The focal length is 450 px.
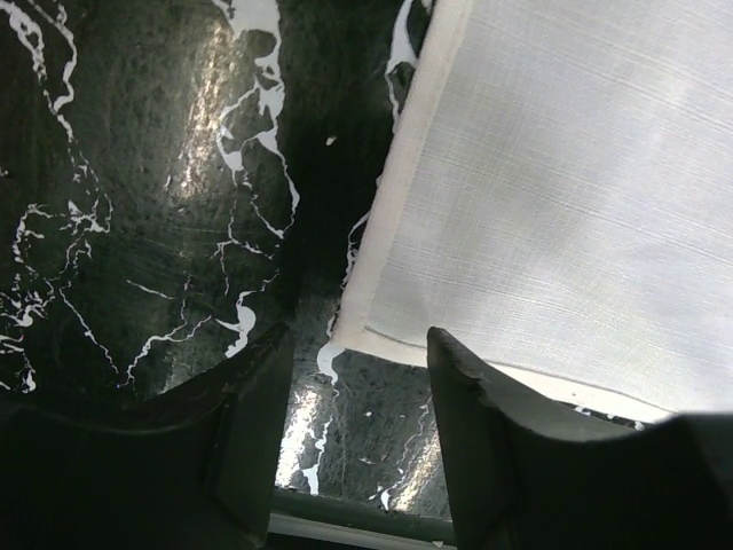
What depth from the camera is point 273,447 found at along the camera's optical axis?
0.376 ft

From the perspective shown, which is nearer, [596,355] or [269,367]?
[269,367]

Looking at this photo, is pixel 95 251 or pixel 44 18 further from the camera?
pixel 95 251

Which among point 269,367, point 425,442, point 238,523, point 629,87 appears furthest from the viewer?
point 425,442

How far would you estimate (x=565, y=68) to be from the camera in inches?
4.97

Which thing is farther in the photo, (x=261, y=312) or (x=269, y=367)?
(x=261, y=312)

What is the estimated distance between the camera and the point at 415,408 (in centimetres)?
17.8

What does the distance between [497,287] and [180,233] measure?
4.22 inches

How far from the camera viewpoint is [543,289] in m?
0.16

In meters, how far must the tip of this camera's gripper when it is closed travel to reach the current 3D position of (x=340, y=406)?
0.04

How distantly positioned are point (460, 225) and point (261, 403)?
3.30 inches

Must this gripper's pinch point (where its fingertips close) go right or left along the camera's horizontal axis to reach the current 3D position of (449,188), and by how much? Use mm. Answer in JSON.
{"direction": "right", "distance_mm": 27}

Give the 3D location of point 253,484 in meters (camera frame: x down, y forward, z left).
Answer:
(0.044, 0.096, 0.025)

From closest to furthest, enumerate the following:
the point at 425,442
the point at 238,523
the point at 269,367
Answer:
the point at 238,523 < the point at 269,367 < the point at 425,442

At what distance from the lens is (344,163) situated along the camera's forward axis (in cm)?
13.4

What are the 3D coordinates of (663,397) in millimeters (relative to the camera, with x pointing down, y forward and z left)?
(49, 184, -123)

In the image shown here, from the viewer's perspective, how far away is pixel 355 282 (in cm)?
15.2

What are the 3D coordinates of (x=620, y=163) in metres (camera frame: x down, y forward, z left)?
(-0.036, 0.139, -0.079)

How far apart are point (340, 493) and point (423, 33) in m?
0.18

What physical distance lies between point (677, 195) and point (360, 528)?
191 mm

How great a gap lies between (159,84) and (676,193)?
162 mm

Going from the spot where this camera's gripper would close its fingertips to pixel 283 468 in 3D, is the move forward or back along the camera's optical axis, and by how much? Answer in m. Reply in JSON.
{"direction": "forward", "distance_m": 0.039}

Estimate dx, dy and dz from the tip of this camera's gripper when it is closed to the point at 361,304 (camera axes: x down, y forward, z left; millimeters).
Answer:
(-11, 6, 0)

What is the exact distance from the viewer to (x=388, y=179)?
137 mm

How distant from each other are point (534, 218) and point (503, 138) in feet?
0.10

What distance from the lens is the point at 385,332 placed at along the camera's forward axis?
0.16m

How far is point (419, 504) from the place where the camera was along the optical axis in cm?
20.4
